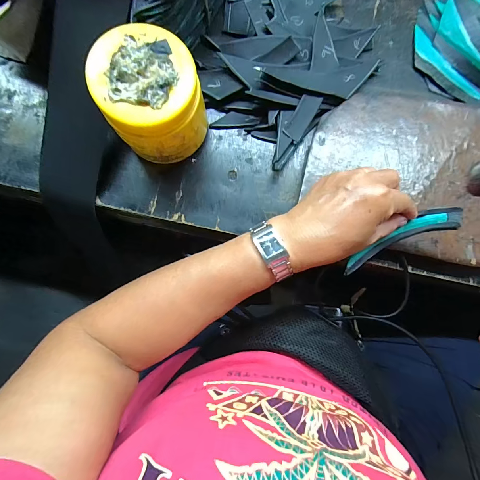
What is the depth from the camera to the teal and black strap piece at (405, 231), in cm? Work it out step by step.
Edges: (348, 258), (463, 210)
Physical span across the view ≈ 12.8 cm
Span in pixels = √((463 - 348)² + (258 - 210)²) = 125 px
Focal length ≈ 290 px
Distance = focal length × physical span / span in pixels = 290 × 12.8 / 125 = 29.7 cm
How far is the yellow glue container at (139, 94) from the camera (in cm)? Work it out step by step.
Edges: (146, 23), (146, 160)
Physical span across the view ≈ 13.7 cm
Span in pixels = 160 - 23 = 137 px
Distance = focal length × physical span / span in pixels = 290 × 13.7 / 137 = 29.0 cm
